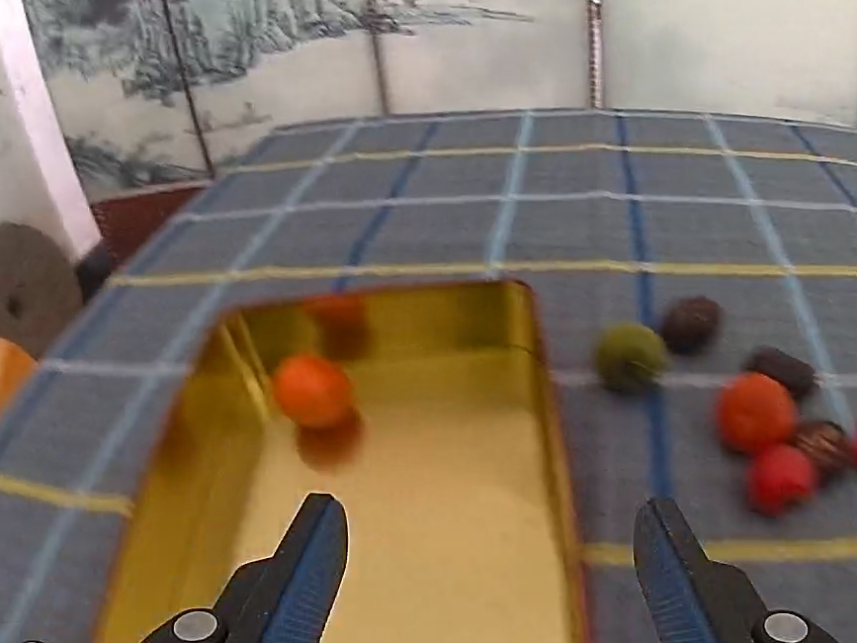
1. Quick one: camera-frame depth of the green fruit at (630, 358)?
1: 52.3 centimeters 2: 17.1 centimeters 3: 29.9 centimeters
3
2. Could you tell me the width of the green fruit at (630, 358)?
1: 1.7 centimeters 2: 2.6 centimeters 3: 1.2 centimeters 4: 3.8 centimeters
4
